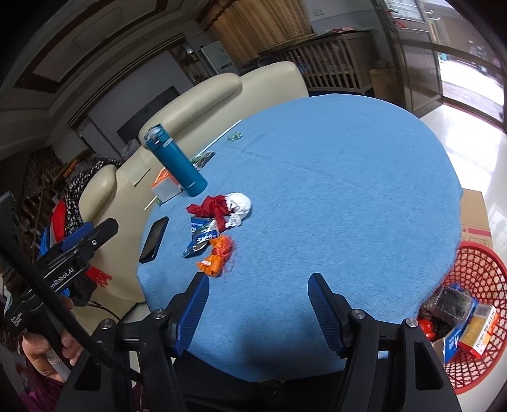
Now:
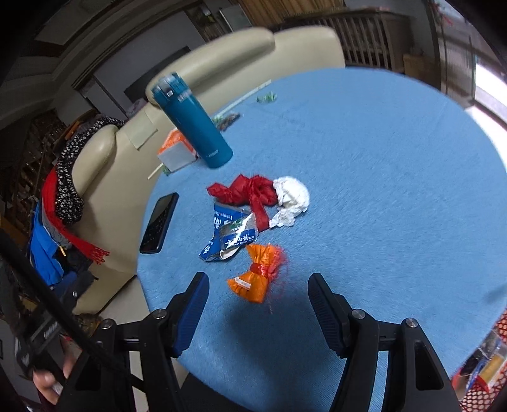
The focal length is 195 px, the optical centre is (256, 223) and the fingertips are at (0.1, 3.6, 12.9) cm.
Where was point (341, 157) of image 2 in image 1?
[280, 173]
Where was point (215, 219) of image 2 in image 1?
[192, 228]
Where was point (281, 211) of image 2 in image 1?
[232, 215]
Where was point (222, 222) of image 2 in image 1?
[196, 229]
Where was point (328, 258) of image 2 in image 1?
[262, 240]
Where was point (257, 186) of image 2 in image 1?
[218, 202]
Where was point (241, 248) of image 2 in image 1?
[209, 243]
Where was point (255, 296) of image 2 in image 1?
[213, 269]
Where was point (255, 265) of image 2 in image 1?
[214, 250]
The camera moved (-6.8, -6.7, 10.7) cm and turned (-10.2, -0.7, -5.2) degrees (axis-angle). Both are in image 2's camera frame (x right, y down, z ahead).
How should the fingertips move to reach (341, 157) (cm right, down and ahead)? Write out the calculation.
Match in image 1: (280, 173)
Lens distortion: too large to triangulate
Estimated depth ≈ 27.7 cm
Right of the camera ≈ 13.6 cm
Down from the camera ≈ -10.6 cm
Offset = (right, down, depth) - fingertips = (13.6, -10.6, 27.7) - (0.1, 3.6, 12.9) = (13.5, -14.2, 14.8) cm
Between the fingers? no
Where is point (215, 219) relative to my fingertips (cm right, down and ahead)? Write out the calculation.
Match in image 1: (192, 228)
Lens distortion: small
Corrected for the turn = (192, 228) rotated by (10.2, 0.7, 5.2) degrees = (195, 187)
Parallax in y = 187 - 219 = -32 px
Pixels from centre = 187 - 223 = -36 px
Depth = (focal length × move down - pixels from centre × move ahead) / parallax = (195 × (-6.7) - (-36) × 10.7) / (-32) = (-1306.5 - (-385.2)) / (-32) = -921.3 / (-32) = 28.8 cm
Right of the camera ≈ -6.2 cm
Down from the camera ≈ -0.5 cm
Offset = (right, down, depth) - fingertips = (-6.2, -0.5, 28.8) - (0.1, 3.6, 12.9) = (-6.3, -4.1, 15.9) cm
Between the fingers? no
